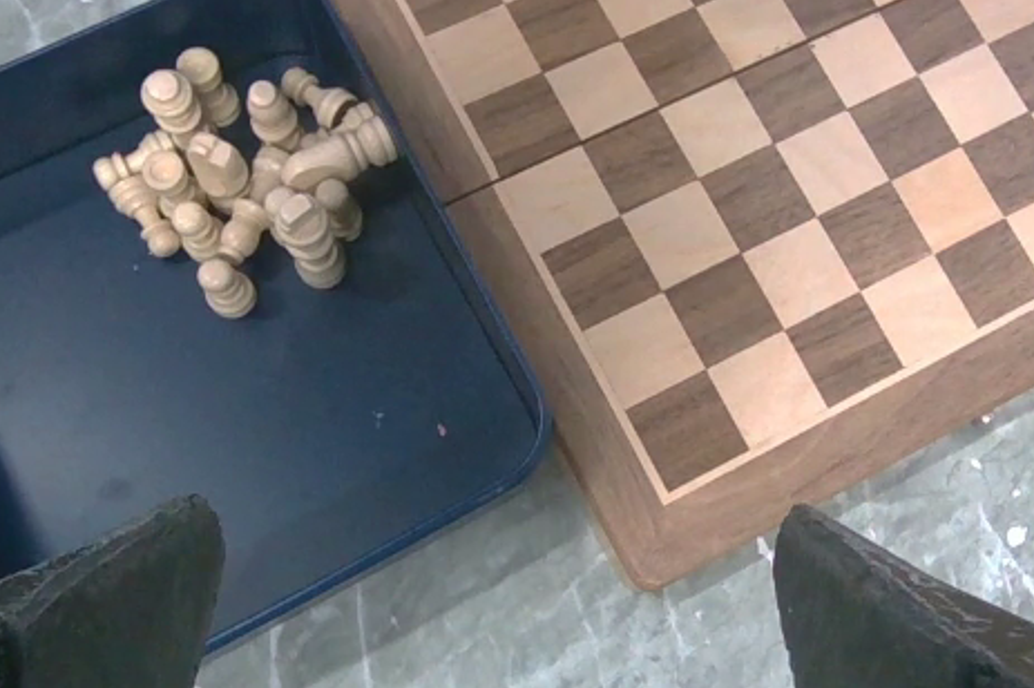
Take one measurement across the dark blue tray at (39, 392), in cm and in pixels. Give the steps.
Actual size ≈ 19.2 cm
Opposite edges: (27, 59), (273, 617)
Size in the image = sqrt((273 - 27)^2 + (617 - 59)^2) = 610 px
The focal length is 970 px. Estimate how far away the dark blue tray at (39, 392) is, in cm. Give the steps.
Depth = focal length * actual size / size in the image = 970 * 19.2 / 610 = 30.5 cm
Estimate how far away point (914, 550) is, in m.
0.338
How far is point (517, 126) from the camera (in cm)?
33.1
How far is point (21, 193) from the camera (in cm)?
33.8
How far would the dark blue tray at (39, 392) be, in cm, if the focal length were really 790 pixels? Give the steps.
Depth = focal length * actual size / size in the image = 790 * 19.2 / 610 = 24.9 cm
